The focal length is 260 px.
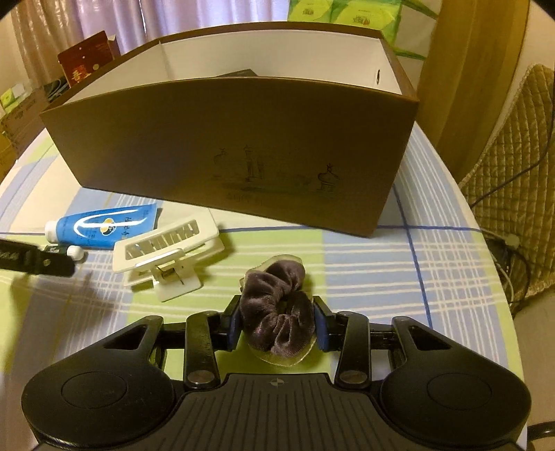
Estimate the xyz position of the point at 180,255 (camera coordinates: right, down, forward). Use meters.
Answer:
(-0.065, 0.010, 0.166)

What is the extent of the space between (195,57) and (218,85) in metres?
0.300

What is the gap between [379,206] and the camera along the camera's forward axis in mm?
167

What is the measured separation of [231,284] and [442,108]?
0.707 metres

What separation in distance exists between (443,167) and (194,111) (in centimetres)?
26.7

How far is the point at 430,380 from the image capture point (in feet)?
0.164

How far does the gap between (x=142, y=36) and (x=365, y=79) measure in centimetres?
132.1

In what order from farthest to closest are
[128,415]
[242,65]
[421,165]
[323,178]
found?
[242,65] → [421,165] → [323,178] → [128,415]

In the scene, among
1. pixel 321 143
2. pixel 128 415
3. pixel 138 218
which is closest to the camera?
pixel 128 415

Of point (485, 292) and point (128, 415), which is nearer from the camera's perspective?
point (128, 415)

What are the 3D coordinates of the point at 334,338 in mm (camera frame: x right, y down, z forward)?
(22, 38, 94)

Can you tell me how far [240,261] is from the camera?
0.194 metres

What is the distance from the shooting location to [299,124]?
0.132 metres

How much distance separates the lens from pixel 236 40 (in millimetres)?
287

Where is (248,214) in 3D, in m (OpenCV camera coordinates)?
(-0.024, -0.021, 0.217)

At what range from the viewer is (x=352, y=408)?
47 millimetres

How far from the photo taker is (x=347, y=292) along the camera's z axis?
0.175 m

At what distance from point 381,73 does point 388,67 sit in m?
0.052

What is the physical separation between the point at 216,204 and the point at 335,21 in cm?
35.7

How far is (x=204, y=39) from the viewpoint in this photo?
292 millimetres

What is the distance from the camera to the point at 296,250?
0.197m

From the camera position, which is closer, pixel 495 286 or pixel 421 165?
pixel 495 286

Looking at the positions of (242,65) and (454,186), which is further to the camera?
(242,65)
